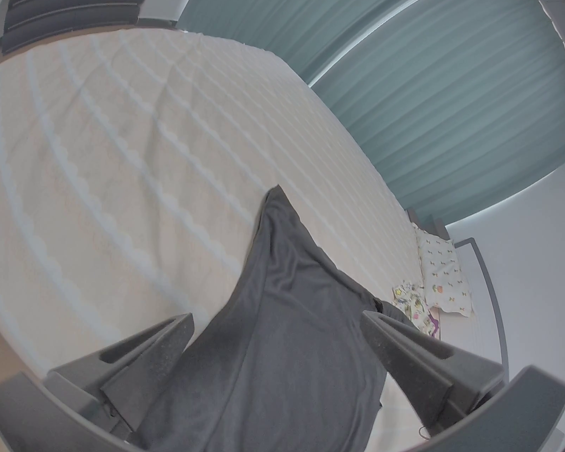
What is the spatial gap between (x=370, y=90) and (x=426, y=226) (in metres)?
1.34

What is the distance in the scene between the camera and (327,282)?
13.32 inches

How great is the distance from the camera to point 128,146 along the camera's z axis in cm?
18.7

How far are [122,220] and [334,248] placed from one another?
1.267ft

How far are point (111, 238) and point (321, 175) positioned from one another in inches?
19.40

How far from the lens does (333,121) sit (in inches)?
37.24

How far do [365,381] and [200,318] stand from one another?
38.1cm

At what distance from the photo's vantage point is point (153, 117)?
0.23m

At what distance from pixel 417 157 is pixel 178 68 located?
5.492 feet

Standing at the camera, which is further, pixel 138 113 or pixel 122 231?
pixel 138 113

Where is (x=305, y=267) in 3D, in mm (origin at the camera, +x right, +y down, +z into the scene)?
(40, 72, 315)

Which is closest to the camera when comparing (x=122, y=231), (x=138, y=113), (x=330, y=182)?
(x=122, y=231)

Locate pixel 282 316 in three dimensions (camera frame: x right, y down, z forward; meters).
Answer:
(0.000, 0.129, 0.246)

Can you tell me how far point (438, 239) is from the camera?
1.23m

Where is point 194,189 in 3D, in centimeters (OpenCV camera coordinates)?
(-12.1, -5.0, 23.6)

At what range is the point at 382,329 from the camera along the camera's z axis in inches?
2.76

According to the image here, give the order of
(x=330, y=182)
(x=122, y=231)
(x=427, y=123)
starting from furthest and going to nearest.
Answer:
(x=427, y=123) > (x=330, y=182) > (x=122, y=231)

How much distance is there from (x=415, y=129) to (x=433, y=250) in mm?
928

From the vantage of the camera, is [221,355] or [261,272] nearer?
[221,355]

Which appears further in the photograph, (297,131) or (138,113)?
(297,131)

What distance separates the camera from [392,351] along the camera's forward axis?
0.199 feet

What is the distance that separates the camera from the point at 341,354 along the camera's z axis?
29.1cm

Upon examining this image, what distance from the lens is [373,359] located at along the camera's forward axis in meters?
0.34
